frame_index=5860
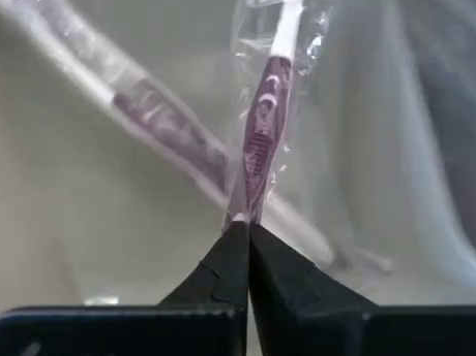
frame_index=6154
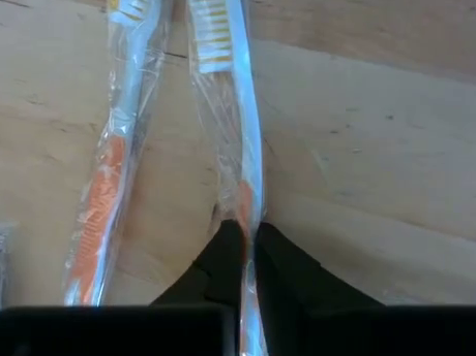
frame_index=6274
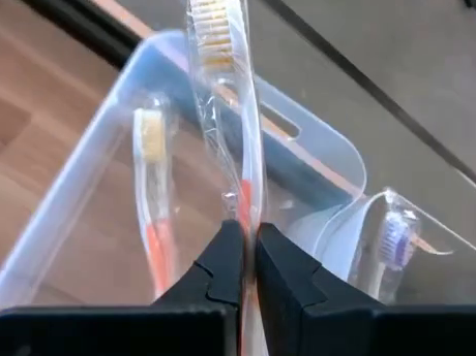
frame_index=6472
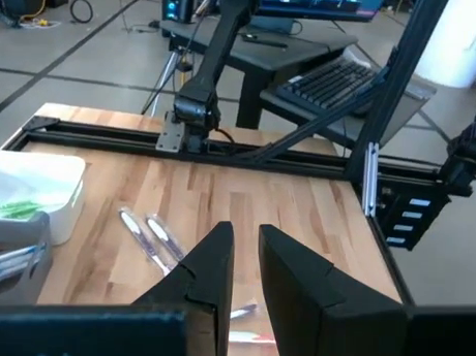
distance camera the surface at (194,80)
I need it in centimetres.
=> 68.8
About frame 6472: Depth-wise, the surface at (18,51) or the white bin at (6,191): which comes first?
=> white bin at (6,191)
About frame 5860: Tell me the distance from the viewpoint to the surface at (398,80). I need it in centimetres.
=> 15.5
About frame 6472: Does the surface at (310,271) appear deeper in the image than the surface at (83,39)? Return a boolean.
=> false
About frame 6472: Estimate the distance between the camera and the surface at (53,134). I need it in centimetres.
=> 70.6
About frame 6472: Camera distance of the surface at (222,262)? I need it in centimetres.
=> 7.6
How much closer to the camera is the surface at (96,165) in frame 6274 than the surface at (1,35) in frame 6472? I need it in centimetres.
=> 309.6
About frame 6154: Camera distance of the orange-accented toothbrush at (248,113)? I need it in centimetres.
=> 10.7
